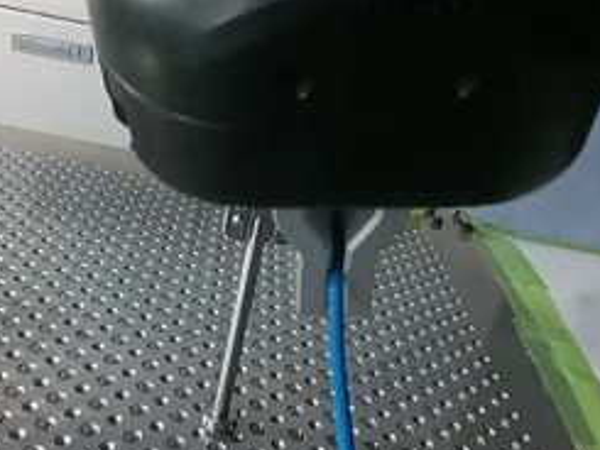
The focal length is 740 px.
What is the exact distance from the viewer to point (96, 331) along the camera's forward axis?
1.363 feet

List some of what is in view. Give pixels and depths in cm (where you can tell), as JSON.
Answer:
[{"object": "slim metal post", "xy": [238, 333], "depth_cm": 34.1}, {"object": "thin blue cable", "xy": [341, 421]}]

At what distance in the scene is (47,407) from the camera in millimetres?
347

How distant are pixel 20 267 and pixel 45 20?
0.754 meters

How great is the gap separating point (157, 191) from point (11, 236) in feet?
0.512

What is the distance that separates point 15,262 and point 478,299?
1.099ft

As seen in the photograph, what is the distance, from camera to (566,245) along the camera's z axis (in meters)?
0.777

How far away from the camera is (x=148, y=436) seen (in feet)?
1.127

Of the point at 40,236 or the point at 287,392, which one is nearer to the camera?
the point at 287,392

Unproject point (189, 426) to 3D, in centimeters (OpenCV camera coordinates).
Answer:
(-5.4, 9.9, 35.6)

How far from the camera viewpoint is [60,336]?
1.326ft

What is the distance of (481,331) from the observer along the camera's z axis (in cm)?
52.1

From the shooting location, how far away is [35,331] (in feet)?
1.320

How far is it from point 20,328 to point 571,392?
33.6cm

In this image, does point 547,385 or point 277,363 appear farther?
point 547,385

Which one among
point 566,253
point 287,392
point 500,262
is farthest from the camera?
point 566,253

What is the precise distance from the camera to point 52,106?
1159 mm

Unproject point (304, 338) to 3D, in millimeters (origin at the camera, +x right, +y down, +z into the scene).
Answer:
(3, 71, 458)
